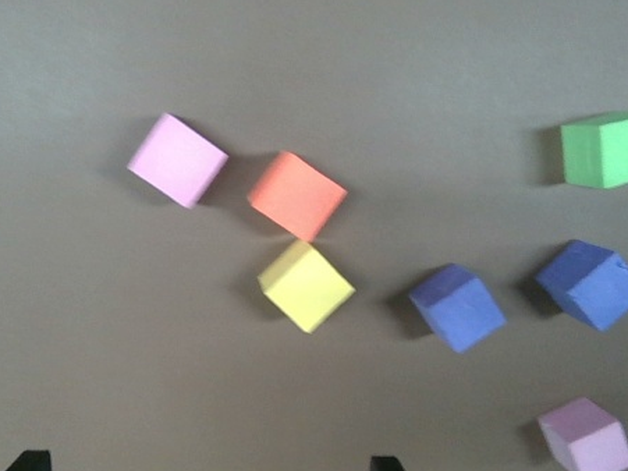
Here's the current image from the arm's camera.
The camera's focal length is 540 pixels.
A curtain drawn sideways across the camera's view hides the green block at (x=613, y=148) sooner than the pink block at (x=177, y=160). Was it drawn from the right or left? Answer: right
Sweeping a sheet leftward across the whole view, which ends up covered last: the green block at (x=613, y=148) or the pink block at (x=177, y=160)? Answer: the pink block
